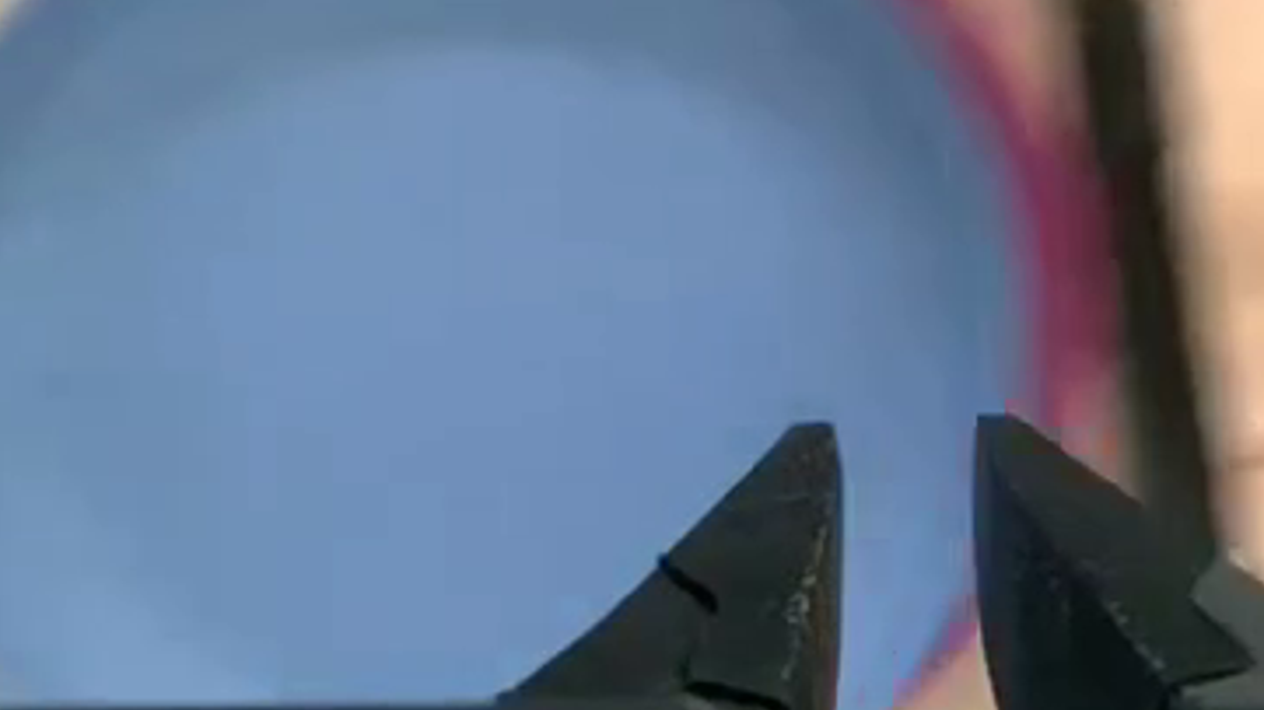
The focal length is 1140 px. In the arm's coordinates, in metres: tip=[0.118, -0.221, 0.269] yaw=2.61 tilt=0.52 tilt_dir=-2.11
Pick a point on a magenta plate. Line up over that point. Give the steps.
Magenta plate: pixel (1048, 243)
Spot straight below the gripper: (852, 466)
Gap right in the image: about 0.041 m
Gap up in the image: about 0.046 m
Image right, in the arm's axes = (cos(yaw), sin(yaw)) = (cos(2.61), sin(2.61)) = (-0.862, 0.507)
Image up, in the arm's axes = (-sin(yaw), cos(yaw)) = (-0.507, -0.862)
Move = gap right * image right + gap up * image up = 0.041 * (-0.862, 0.507) + 0.046 * (-0.507, -0.862) = (-0.059, -0.019) m
New position = tip + move = (0.118, -0.221) + (-0.059, -0.019) = (0.059, -0.240) m
Distance to move = sqrt((-0.059)^2 + (-0.019)^2) = 0.062 m
Lined up before moving (within 0.02 m)? 0.062 >= 0.02, so no
